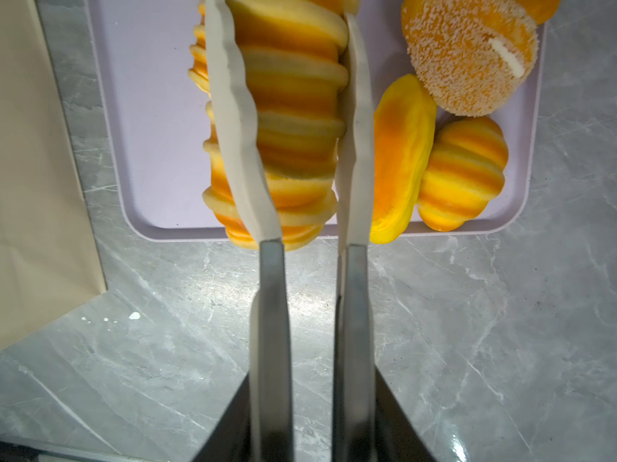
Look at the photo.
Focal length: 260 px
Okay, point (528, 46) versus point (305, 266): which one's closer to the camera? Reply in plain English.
Point (528, 46), it seems.
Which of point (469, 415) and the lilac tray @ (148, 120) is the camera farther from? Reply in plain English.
Point (469, 415) is further away.
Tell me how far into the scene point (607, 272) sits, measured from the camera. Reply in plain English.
I'd estimate 24.8 centimetres.
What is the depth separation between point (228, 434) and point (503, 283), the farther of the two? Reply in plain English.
That's about 19.3 centimetres.
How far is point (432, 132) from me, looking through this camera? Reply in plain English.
Maybe 18.9 centimetres.
